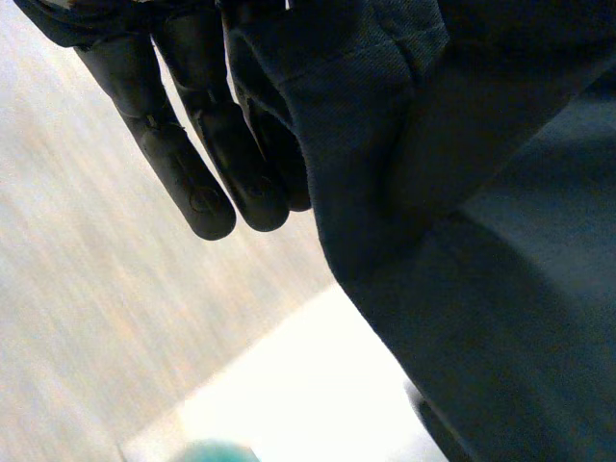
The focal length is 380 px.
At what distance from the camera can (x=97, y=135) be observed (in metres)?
0.469

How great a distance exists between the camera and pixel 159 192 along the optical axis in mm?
485

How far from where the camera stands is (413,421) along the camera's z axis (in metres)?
0.305

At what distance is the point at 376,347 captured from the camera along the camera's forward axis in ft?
1.262
